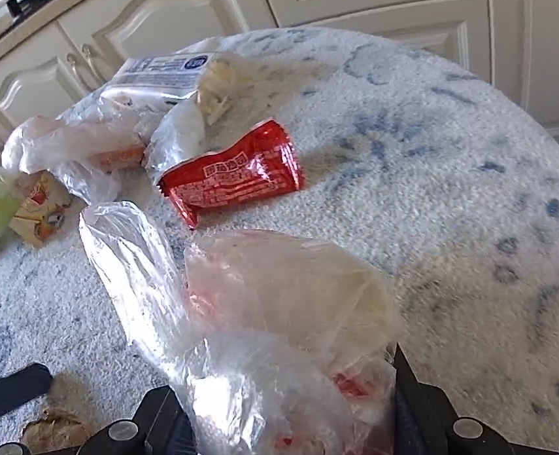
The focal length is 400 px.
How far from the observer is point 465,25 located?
0.618 metres

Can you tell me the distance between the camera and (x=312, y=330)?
0.302ft

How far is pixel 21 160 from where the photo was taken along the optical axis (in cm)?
21.2

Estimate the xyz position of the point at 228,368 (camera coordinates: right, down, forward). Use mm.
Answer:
(-10, 28, 77)

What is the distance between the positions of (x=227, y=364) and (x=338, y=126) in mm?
154

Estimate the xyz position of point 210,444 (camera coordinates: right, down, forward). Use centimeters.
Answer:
(-1.5, 4.6, 7.6)

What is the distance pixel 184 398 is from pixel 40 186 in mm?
220

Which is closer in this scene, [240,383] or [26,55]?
[240,383]

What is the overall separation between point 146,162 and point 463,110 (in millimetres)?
176

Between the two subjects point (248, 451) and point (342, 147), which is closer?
point (248, 451)

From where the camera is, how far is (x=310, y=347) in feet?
0.293

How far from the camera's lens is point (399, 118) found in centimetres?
19.1

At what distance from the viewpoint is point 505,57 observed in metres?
0.658

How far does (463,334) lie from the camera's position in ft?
0.397

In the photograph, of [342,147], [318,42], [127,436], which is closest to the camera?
[127,436]

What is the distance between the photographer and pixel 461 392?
0.361ft

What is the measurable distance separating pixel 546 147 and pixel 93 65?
0.809 meters

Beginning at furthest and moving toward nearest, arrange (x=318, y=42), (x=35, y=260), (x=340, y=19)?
1. (x=340, y=19)
2. (x=318, y=42)
3. (x=35, y=260)

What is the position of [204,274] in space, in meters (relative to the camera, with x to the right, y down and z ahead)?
(-0.019, 0.012, 0.100)

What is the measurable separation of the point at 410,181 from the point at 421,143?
2.4 centimetres

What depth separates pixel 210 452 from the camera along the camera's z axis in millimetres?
76

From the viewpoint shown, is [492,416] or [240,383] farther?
[492,416]

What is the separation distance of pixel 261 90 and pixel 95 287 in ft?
0.505
